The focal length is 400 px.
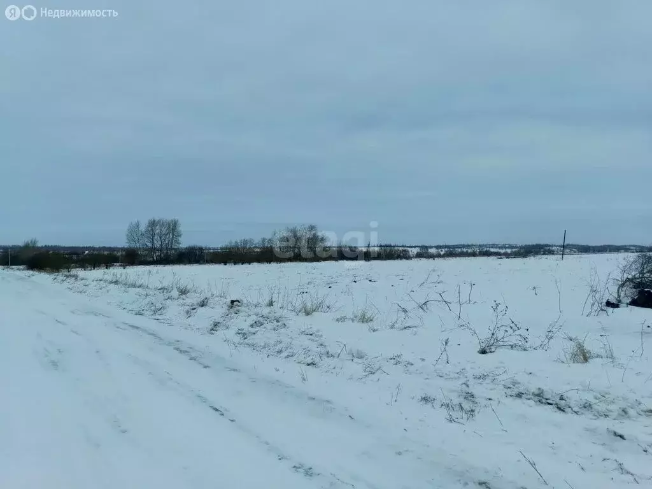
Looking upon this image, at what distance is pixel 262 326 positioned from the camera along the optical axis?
27.7 feet

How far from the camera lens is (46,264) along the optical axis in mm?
43781

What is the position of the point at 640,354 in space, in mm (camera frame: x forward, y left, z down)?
(5691, -4483, 1567)

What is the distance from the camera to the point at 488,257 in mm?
44500

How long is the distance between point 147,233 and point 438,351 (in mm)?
80324

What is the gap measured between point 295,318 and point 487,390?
523cm

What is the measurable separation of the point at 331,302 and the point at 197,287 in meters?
7.07

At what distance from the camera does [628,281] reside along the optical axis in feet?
36.7

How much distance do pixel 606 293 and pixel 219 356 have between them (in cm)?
1065

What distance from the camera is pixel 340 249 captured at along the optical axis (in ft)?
196

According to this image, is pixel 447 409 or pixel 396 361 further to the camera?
pixel 396 361

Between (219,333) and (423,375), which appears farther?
(219,333)

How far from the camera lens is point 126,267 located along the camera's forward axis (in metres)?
44.9

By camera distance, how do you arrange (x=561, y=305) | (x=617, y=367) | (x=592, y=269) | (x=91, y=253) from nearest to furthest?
1. (x=617, y=367)
2. (x=561, y=305)
3. (x=592, y=269)
4. (x=91, y=253)

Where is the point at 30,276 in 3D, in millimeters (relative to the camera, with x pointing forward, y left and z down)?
(28203, 20911, 2228)

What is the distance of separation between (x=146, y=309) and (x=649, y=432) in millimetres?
10612

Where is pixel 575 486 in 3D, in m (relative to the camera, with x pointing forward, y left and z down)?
(3.01, -1.88, 1.83)

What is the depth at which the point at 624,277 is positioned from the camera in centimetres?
1277

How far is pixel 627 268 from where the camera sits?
1319 cm

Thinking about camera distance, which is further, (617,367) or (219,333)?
(219,333)

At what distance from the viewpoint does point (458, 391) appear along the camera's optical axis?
482 centimetres

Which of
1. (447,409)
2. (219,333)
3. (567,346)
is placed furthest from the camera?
(219,333)

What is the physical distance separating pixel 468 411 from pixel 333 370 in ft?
6.74
